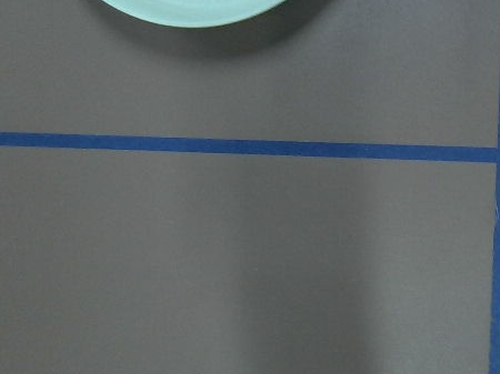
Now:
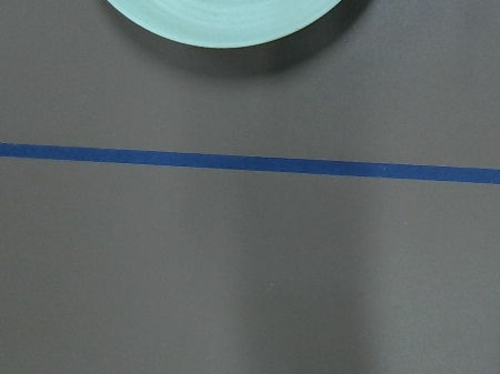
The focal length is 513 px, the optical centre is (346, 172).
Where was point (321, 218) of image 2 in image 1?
[303, 200]
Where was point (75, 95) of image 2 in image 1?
[53, 82]
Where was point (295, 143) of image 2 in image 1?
[275, 125]
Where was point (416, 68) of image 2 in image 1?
[396, 44]
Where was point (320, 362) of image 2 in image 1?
[305, 346]
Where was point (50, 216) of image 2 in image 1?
[32, 204]
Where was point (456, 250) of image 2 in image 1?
[441, 230]
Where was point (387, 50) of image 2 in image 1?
[366, 27]
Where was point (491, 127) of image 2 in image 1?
[475, 103]
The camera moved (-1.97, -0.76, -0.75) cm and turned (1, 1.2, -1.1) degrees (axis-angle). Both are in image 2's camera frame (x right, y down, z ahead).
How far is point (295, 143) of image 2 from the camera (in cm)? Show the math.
In image 1: (275, 125)
Lens distortion: small
Without the rotation = (275, 125) rotated by (-1, -1.2, 1.1) degrees = (265, 132)
Disparity in x = 265 − 295 = -30 px
Pixels from centre = 265 − 346 = -81 px
Depth = (focal length × move right − pixels from centre × move ahead) ÷ disparity = (513 × (-1.97) − (-81) × (-0.75)) ÷ (-30) = (-1010.61 − 60.75) ÷ (-30) = -1071.36 ÷ (-30) = 35.7 cm
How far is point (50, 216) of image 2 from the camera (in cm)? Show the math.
In image 1: (32, 204)
Lens distortion: small
Without the rotation = (32, 204) rotated by (-1, -1.2, 1.1) degrees = (16, 207)
Disparity in x = 16 − 50 = -34 px
Pixels from centre = 16 − 346 = -330 px
Depth = (focal length × move right − pixels from centre × move ahead) ÷ disparity = (513 × (-1.97) − (-330) × (-0.75)) ÷ (-34) = (-1010.61 − 247.5) ÷ (-34) = -1258.11 ÷ (-34) = 37.0 cm
